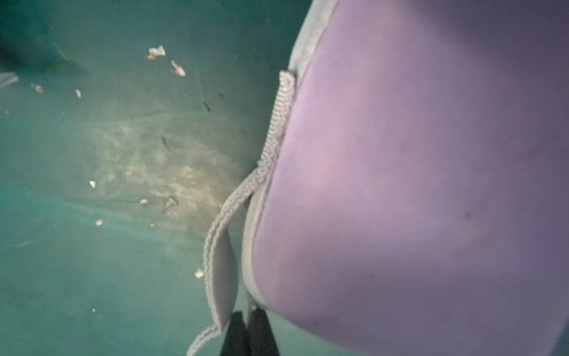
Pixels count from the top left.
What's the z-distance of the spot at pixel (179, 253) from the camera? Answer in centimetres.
Its depth is about 12.1 cm.

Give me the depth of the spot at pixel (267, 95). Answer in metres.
About 0.104 m.

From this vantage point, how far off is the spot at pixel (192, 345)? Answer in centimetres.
Somewhere near 13.1 cm.

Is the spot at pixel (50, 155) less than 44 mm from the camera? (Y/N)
N.

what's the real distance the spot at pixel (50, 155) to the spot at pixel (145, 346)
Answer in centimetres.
About 9.3 cm, straight-line.

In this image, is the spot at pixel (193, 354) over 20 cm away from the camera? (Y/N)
N.

